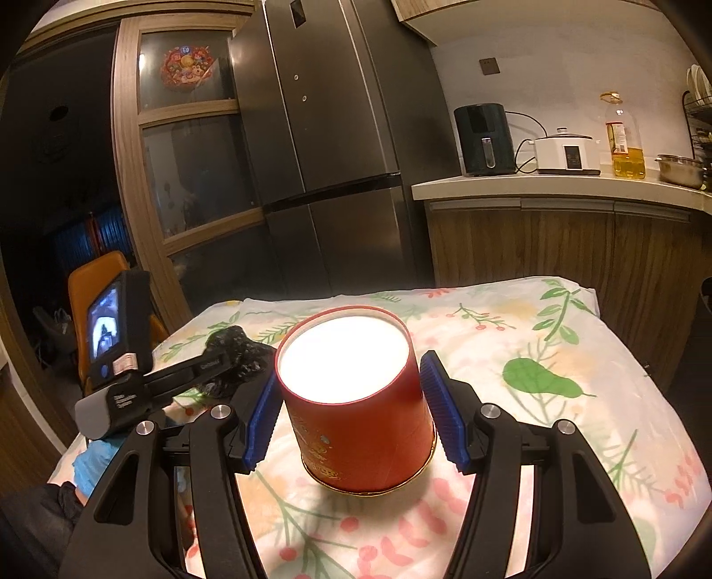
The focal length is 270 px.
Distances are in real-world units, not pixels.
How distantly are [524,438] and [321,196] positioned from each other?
3.174 ft

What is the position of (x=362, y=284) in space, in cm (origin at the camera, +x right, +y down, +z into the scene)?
(3.1, -2.4, 98.8)

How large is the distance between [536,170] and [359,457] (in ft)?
3.889

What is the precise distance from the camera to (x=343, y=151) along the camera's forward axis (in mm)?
787

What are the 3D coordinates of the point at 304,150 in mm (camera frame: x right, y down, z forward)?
(-179, -501, 882)

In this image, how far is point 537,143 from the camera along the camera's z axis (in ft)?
2.362

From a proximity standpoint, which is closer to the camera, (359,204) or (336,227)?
(359,204)

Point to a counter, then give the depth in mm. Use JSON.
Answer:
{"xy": [556, 187], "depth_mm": 542}

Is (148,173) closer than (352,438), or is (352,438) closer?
(352,438)

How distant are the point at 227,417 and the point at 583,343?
1.129 ft

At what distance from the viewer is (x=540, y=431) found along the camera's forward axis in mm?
65

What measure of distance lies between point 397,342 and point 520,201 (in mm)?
754

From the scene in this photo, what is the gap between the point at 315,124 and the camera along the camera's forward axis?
801mm

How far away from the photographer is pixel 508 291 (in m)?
0.400

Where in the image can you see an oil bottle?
[625,134]

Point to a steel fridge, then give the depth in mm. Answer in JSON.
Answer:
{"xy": [329, 134], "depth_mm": 786}

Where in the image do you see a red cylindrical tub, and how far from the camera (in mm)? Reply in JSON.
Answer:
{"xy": [356, 401], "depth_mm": 82}

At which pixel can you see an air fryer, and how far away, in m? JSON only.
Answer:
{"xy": [483, 138], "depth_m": 0.839}

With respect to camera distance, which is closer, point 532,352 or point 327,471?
point 327,471

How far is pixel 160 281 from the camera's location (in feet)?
3.027

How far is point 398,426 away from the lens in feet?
0.308

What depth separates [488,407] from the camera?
0.072 metres
